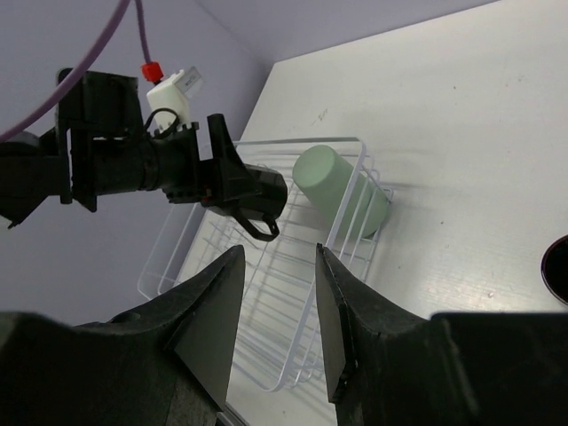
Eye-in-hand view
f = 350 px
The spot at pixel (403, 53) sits twenty-three inches from the camera.
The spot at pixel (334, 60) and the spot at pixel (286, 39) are six inches apart.
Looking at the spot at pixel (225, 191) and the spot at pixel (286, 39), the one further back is the spot at pixel (286, 39).
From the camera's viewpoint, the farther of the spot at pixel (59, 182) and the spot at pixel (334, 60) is the spot at pixel (334, 60).
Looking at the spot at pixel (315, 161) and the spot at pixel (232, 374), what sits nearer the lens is the spot at pixel (315, 161).
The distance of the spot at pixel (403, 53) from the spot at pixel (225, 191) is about sixteen inches.
